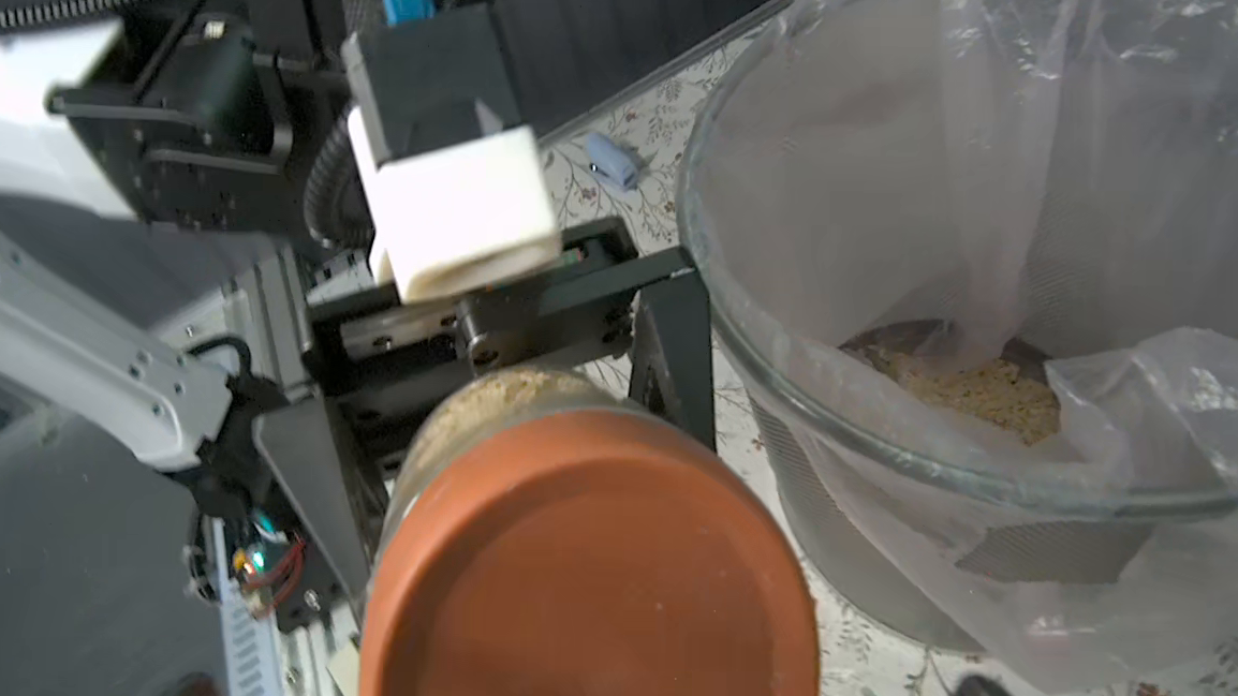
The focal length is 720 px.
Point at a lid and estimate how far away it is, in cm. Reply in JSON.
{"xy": [591, 617], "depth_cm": 11.9}
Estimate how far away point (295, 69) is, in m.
0.226
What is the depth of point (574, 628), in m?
0.119
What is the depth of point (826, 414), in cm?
23.6
